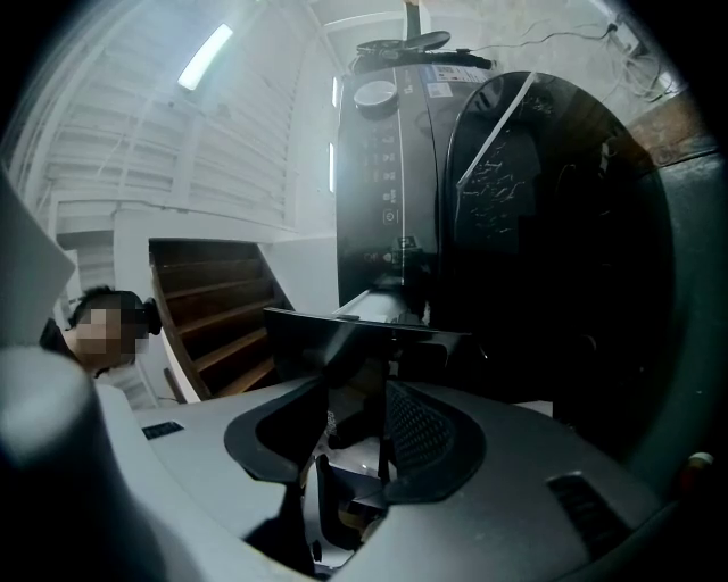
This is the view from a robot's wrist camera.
Give a pixel on a wooden staircase, and its distance along the optical axis in feet.

[216, 318], 3.7 feet

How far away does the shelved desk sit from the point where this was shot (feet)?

This photo doesn't show any shelved desk.

distance camera the spot at [259, 171]
Use feet.

About 6.0 feet.

Give me the depth of the spot at [302, 218]. Use feet.

About 9.2 feet.

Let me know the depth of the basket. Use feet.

I can't see the basket here.

